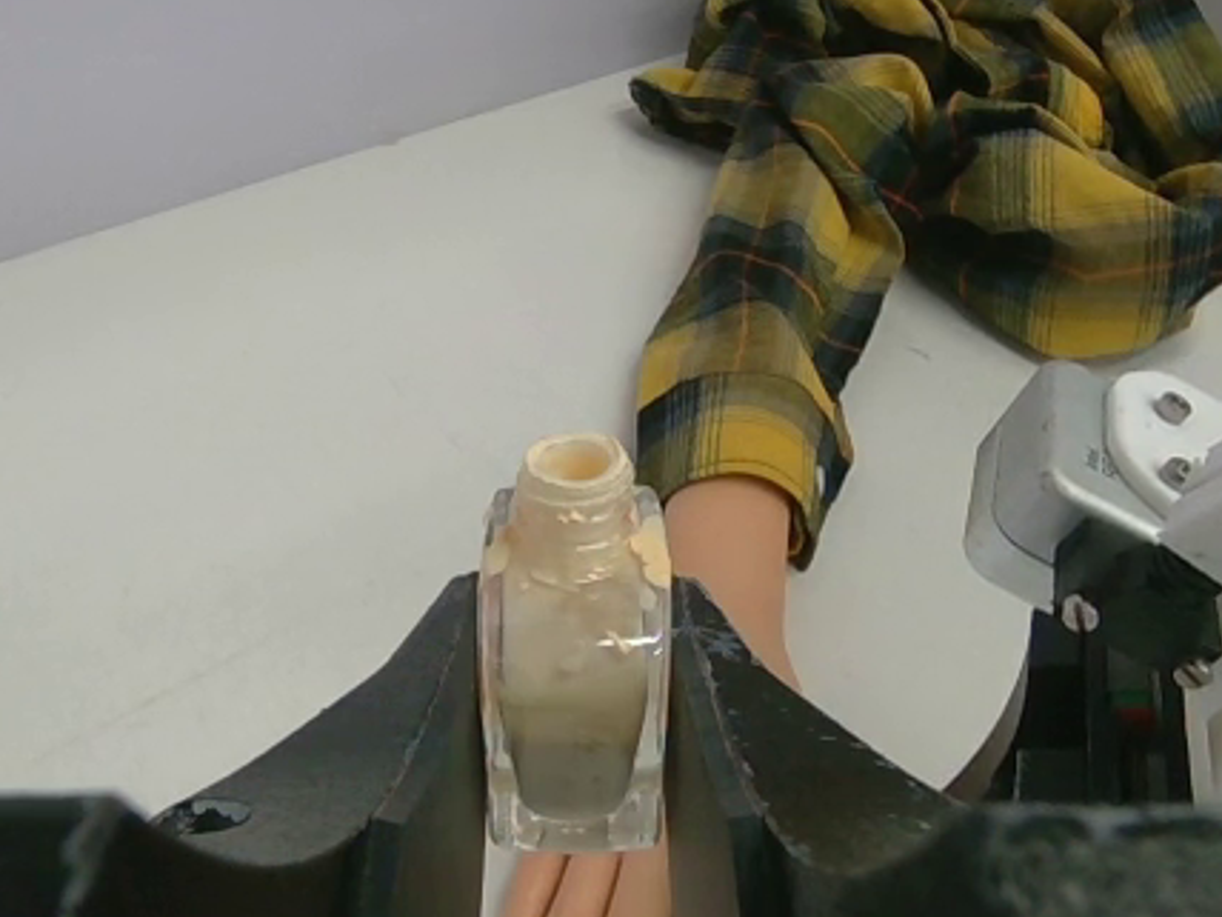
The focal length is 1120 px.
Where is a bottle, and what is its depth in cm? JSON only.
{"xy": [575, 578], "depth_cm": 11.8}
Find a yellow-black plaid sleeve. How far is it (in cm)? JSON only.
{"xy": [937, 72], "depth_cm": 57.2}
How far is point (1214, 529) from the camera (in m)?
0.154
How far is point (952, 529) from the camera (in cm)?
45.0
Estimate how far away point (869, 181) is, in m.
0.538
